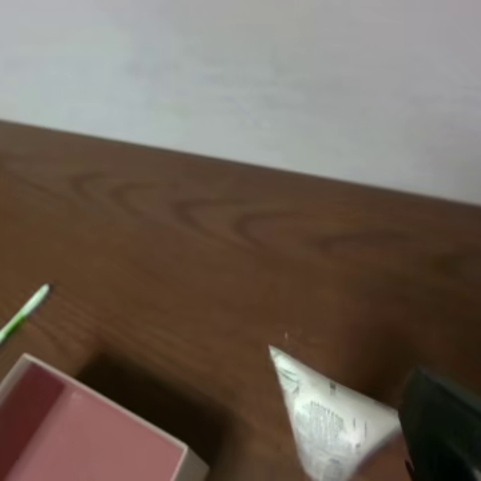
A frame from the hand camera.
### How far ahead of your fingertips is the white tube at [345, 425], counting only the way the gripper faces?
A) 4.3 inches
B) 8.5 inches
A

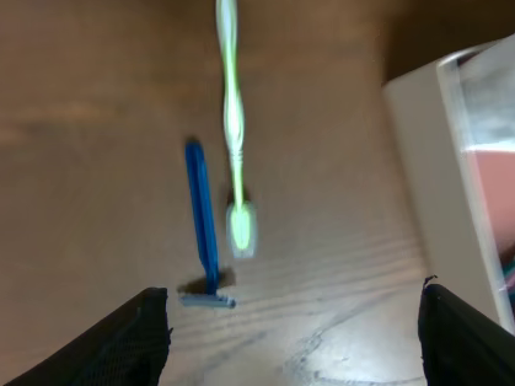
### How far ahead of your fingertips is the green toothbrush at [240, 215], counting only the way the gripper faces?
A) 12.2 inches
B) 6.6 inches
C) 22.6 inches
B

